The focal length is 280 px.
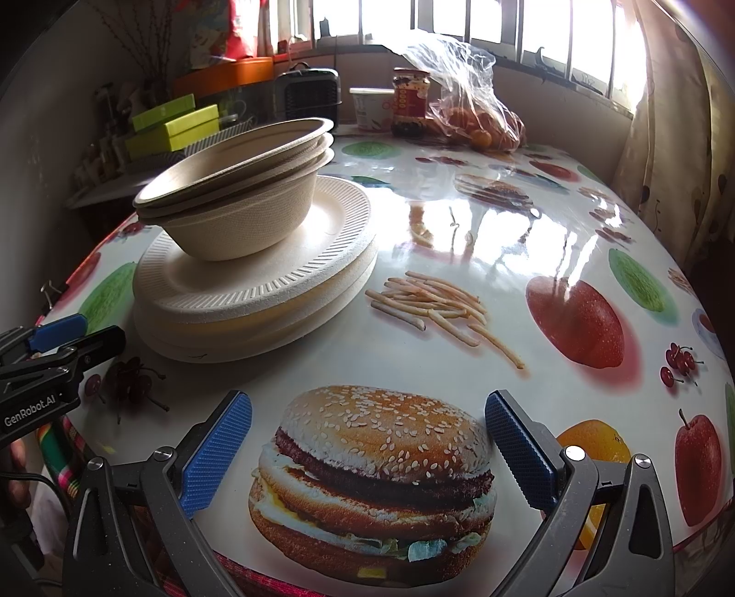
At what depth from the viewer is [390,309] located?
0.505 feet

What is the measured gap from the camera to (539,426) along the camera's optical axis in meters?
0.076

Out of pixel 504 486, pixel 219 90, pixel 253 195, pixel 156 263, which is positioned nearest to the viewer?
pixel 504 486

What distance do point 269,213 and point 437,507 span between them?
0.495 feet

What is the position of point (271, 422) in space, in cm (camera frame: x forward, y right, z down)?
(11.0, -4.1, 4.7)

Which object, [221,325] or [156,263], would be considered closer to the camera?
[221,325]

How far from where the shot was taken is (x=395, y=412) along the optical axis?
0.373 ft

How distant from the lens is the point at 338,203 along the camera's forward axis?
0.637 feet

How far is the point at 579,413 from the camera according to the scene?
105 mm

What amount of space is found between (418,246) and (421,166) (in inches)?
7.34

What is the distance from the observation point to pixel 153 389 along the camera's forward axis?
0.381 feet

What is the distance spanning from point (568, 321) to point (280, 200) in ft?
0.597

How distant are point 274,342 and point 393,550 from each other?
100mm

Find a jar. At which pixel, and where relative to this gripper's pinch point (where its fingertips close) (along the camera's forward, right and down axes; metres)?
(411,101), offset (0.255, 0.076, -0.399)

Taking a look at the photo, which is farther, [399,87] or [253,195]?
[399,87]

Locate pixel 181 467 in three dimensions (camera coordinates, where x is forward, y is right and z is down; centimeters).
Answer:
(5.8, -5.2, 4.4)

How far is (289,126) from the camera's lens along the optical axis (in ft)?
0.570

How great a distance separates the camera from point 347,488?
0.297 ft
